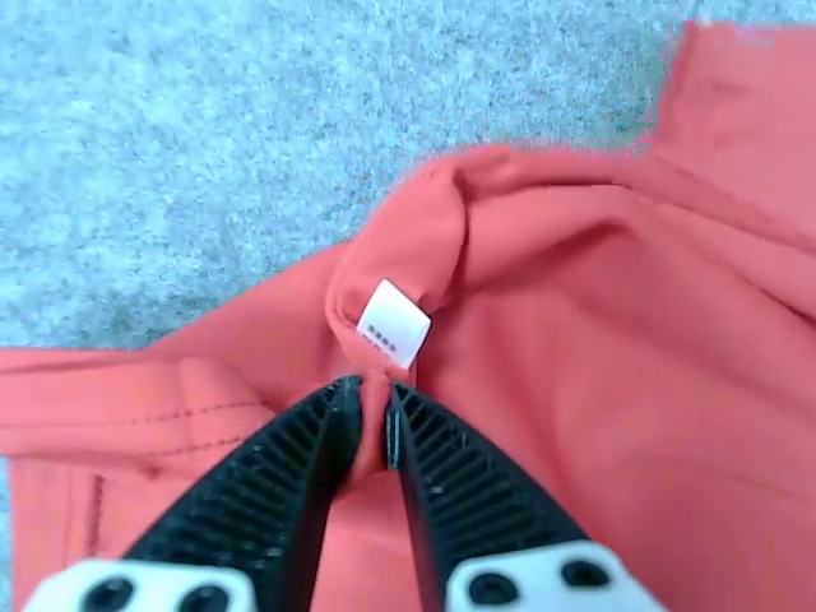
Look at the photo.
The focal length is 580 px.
[request] narrower than 3.4 cm, the small white tag @ x=395, y=325? Answer yes or no.
[reply] yes
